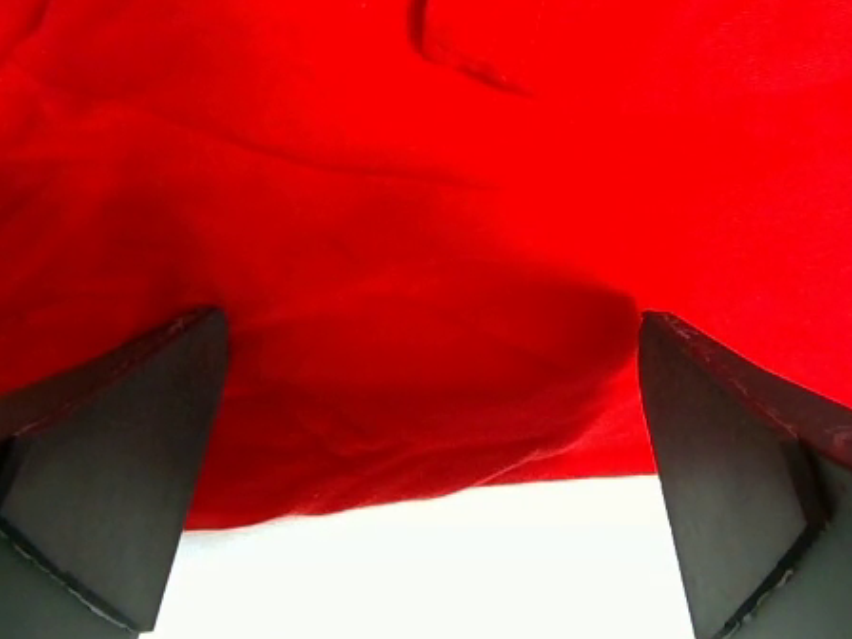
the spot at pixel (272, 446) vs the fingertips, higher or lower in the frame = lower
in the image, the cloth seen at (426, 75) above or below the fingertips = above
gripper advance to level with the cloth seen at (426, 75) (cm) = 4
